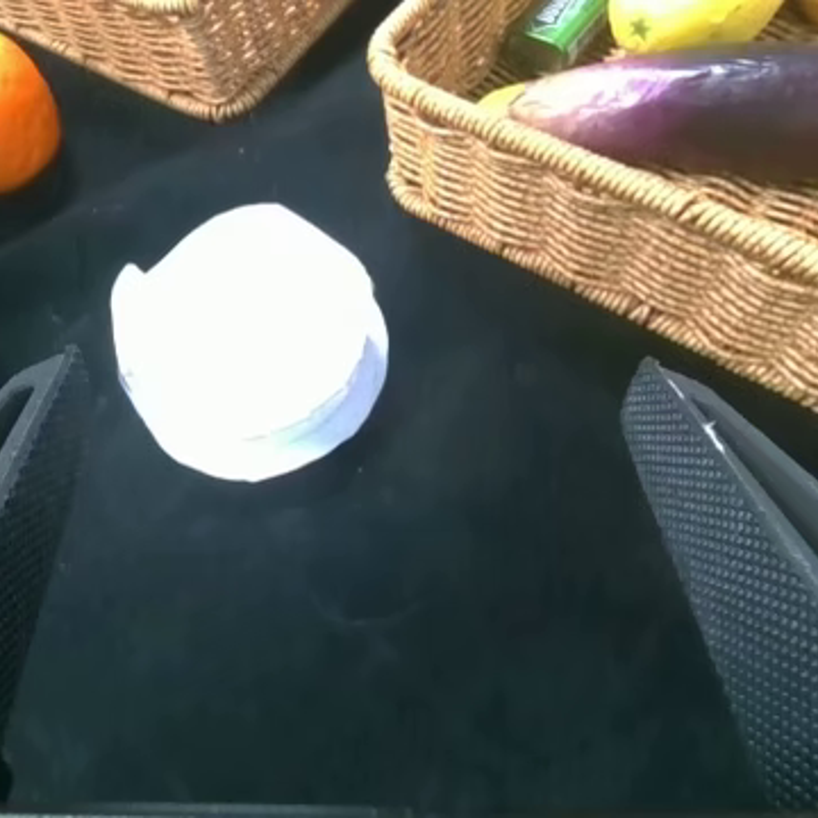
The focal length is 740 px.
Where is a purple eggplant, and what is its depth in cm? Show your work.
Pixel: (757, 110)
Opposite edges: (724, 46), (724, 171)
Apparent size = 171 - 46 = 125 px
Physical size: about 4.3 cm
Distance = focal length * physical size / apparent size = 740 * 4.3 / 125 = 25.5 cm
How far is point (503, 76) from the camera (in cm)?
33.5
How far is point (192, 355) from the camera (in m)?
0.273
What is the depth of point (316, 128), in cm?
35.6
